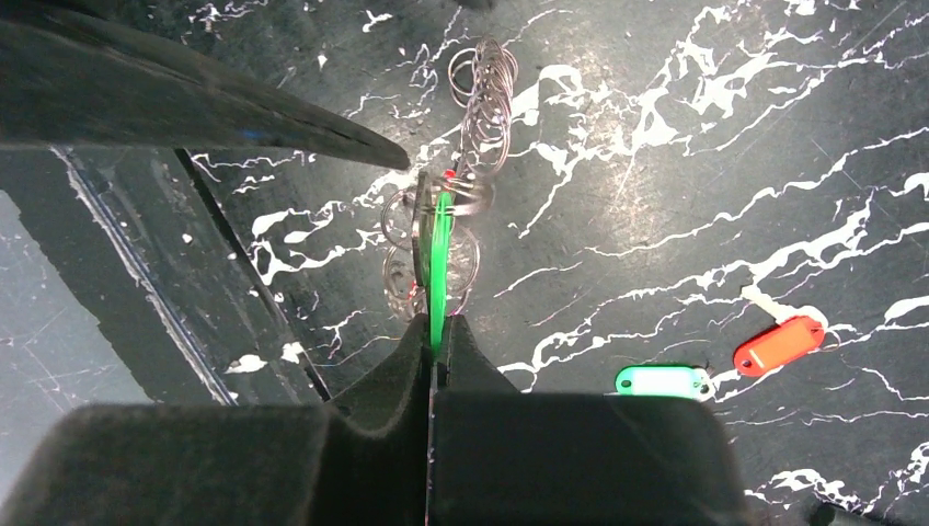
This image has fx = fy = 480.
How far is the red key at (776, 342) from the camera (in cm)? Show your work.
True span ≈ 2.1 cm
Edges: (770, 331), (787, 362)
Span in the image = √((787 − 770)² + (362 − 331)²) = 35 px
Distance from the camera = focal length × true span / span in the image = 480 × 2.1 / 35 = 28.8 cm
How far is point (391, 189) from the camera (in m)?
0.26
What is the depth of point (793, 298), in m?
0.26
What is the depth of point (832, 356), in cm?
27.0
